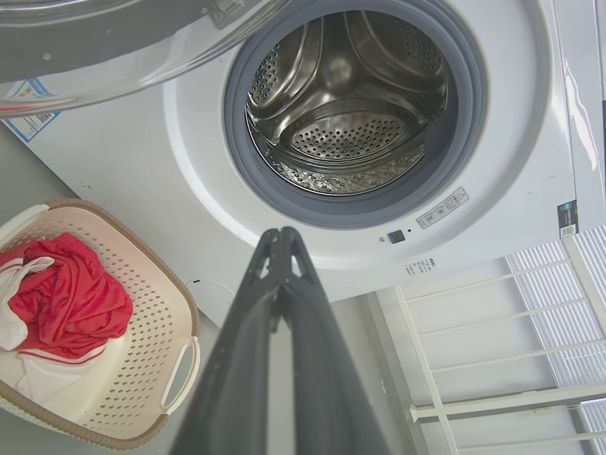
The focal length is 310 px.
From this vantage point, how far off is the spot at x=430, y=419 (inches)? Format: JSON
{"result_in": 74.8}

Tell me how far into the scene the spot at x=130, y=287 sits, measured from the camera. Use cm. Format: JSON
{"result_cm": 51.8}

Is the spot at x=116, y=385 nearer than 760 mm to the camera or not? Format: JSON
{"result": true}

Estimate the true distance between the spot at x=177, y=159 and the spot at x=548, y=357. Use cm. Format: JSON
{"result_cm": 205.3}

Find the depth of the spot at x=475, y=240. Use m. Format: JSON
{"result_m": 0.507}

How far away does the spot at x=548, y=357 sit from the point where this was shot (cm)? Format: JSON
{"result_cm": 166.2}

